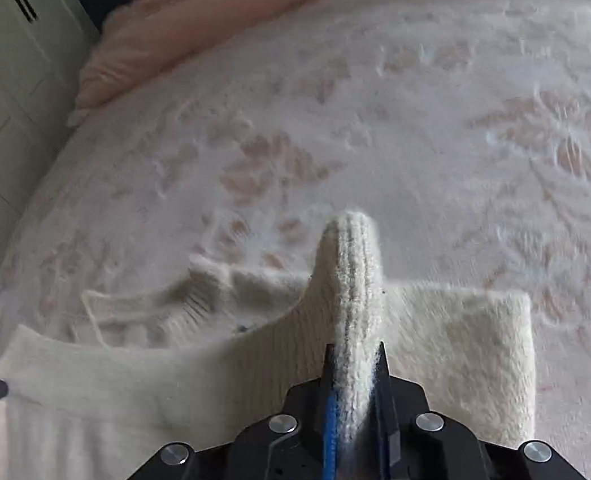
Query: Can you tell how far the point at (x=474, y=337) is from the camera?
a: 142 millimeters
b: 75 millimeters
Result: a
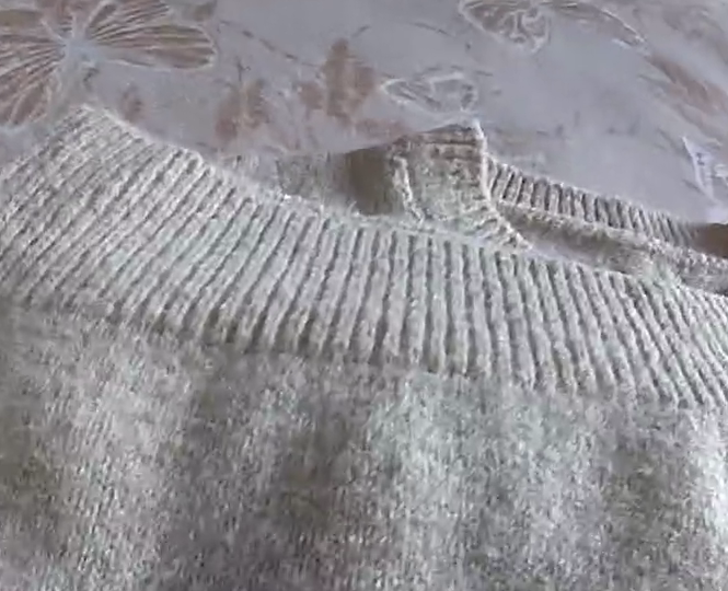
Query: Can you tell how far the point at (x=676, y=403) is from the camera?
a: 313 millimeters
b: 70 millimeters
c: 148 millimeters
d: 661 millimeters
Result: c
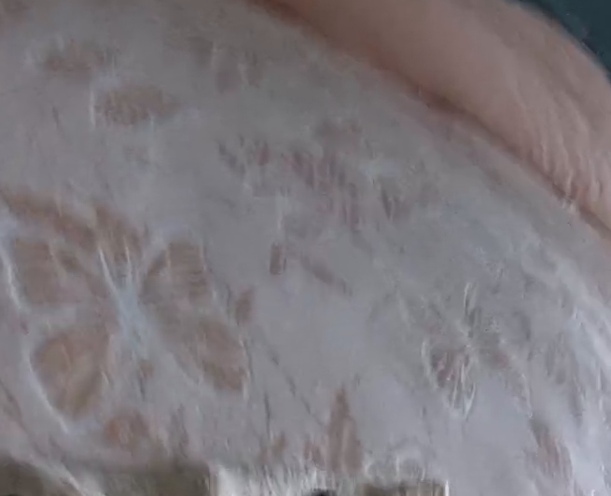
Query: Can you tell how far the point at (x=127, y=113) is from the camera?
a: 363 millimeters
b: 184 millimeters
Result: a
